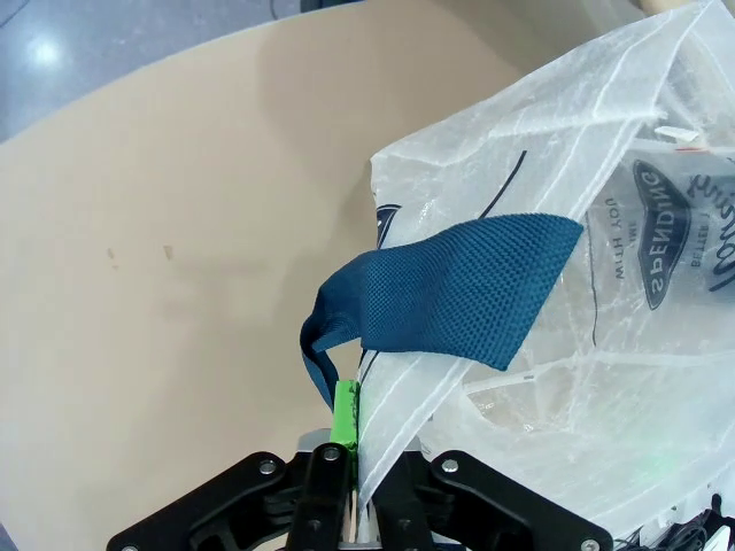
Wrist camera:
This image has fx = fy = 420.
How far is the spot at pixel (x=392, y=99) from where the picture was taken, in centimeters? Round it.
37 centimeters
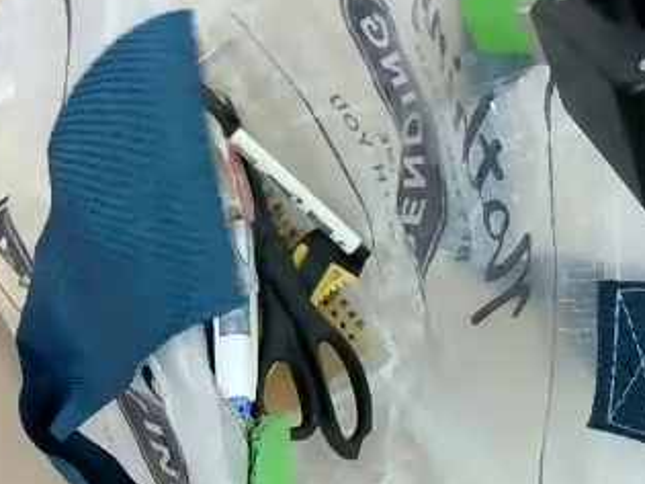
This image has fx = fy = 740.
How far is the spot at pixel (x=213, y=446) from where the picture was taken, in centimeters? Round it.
11 centimeters
